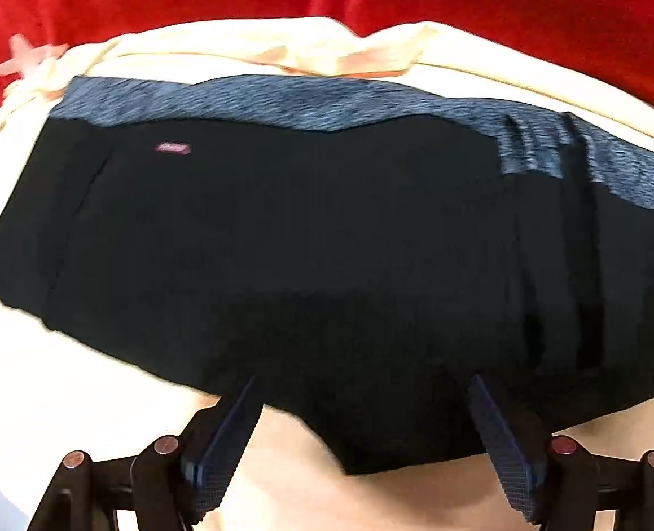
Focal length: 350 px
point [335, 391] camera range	16 cm
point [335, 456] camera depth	15 cm
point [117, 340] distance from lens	18 cm
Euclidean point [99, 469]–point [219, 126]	20 cm
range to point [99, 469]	7 cm
